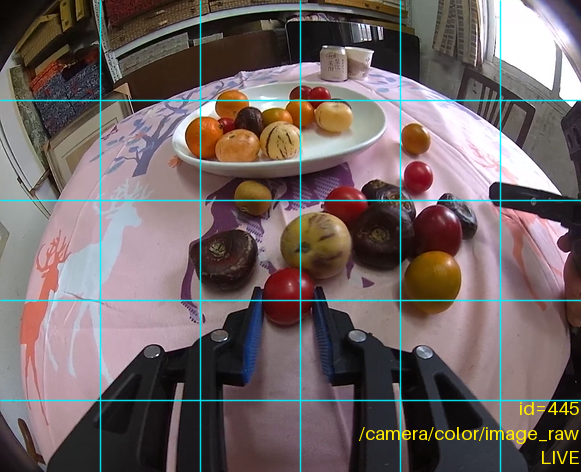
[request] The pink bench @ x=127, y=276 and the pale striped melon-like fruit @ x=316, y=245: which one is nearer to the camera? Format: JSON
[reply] {"estimate": "pale striped melon-like fruit"}
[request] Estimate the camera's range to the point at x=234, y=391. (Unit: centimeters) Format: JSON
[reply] {"estimate_cm": 10.1}
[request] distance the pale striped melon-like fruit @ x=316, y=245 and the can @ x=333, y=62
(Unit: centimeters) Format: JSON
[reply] {"estimate_cm": 48.7}
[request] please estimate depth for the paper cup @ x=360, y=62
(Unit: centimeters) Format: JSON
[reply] {"estimate_cm": 38.3}
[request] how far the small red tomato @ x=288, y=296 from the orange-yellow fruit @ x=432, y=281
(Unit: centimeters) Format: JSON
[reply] {"estimate_cm": 7.8}
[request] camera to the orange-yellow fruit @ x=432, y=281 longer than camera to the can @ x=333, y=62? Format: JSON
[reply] {"estimate": false}
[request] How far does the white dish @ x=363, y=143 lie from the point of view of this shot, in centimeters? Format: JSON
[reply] {"estimate_cm": 16.8}
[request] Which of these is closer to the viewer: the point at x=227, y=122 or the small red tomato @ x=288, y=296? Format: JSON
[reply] {"estimate": "small red tomato @ x=288, y=296"}
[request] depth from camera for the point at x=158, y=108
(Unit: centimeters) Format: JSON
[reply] {"estimate_cm": 42.2}
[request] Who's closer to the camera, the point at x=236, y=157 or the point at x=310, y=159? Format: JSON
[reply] {"estimate": "point at x=310, y=159"}
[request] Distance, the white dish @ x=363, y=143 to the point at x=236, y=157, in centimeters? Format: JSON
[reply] {"estimate_cm": 11.2}
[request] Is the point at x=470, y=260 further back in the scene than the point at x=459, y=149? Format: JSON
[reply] {"estimate": false}
